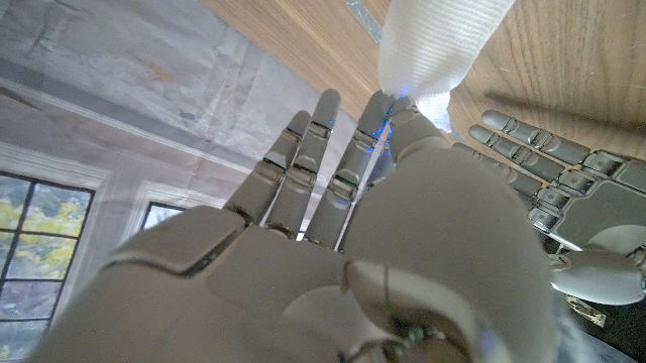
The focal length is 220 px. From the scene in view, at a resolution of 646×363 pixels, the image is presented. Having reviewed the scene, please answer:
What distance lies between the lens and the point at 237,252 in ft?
0.209

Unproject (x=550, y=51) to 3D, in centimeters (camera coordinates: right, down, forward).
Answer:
(16.7, -9.5, 16.8)

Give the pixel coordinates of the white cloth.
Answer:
(436, 45)

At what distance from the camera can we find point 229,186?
1.419 ft

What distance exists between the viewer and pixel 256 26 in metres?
0.335

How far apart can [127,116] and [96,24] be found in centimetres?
10.3

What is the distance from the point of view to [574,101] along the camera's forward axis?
204 millimetres

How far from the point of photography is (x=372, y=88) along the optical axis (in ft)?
1.201

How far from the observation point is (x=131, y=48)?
30.8 centimetres

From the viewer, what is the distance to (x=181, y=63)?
13.56 inches

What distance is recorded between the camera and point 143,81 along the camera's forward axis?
0.322m

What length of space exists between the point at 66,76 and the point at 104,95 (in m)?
0.036

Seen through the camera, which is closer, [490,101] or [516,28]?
[516,28]

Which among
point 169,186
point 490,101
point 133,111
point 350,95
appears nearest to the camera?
point 490,101

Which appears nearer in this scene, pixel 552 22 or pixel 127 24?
pixel 552 22

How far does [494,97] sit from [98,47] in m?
0.488

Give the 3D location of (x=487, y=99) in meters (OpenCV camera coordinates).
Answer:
(0.185, -0.097, 0.260)

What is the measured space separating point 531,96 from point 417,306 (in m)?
0.276
